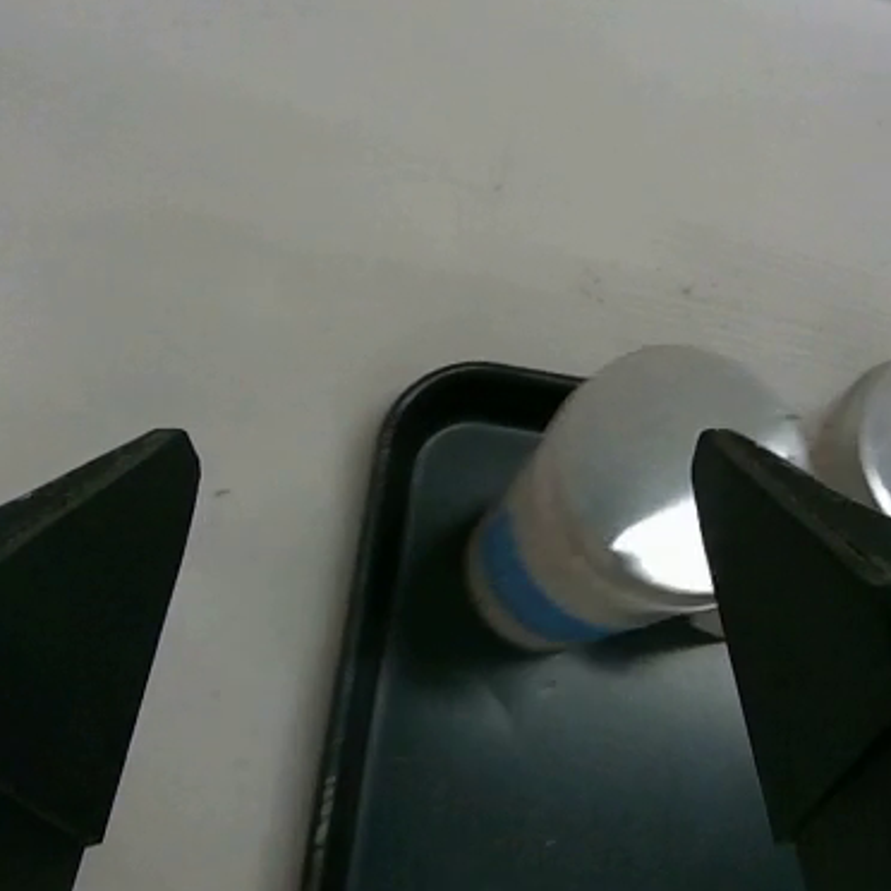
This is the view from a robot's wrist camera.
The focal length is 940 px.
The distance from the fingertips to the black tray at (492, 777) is 0.211m.
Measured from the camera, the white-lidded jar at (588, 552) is 0.204m away.
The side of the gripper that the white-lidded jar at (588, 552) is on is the right.
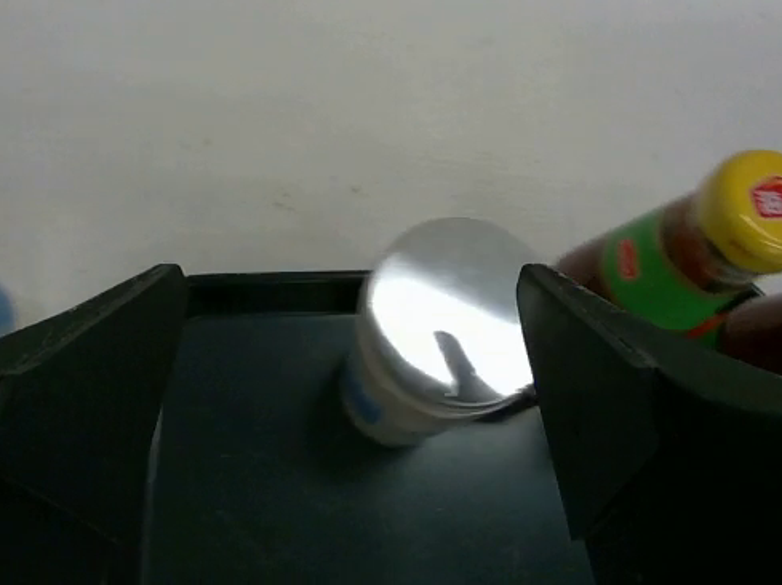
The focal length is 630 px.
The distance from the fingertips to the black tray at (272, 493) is 0.189m.
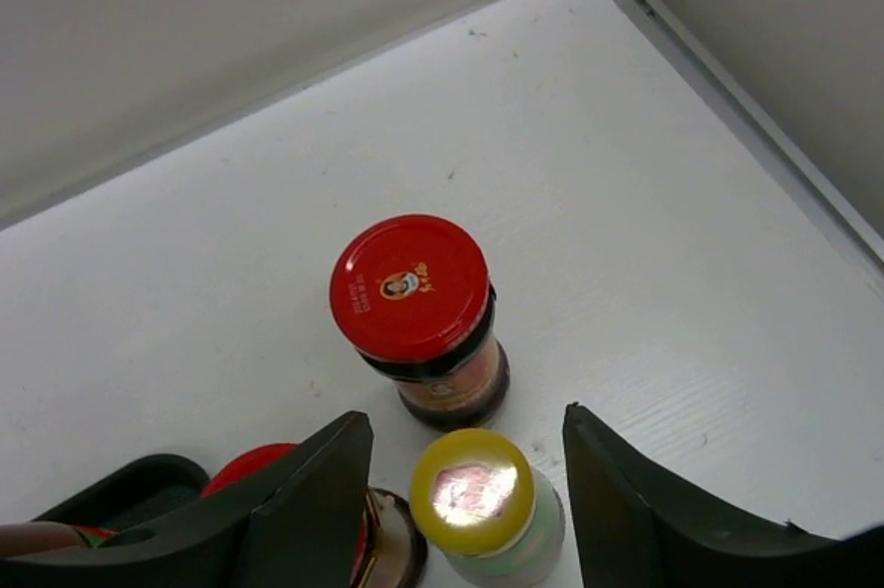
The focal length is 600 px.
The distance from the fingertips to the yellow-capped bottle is 0.033m.
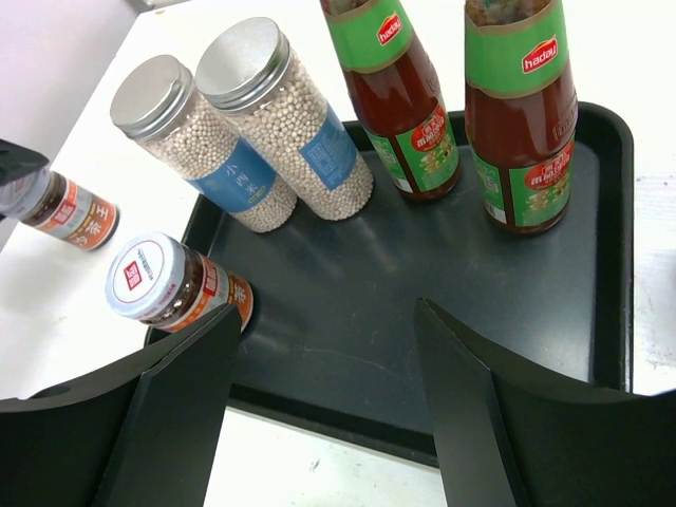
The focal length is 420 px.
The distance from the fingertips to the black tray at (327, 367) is 0.158m.
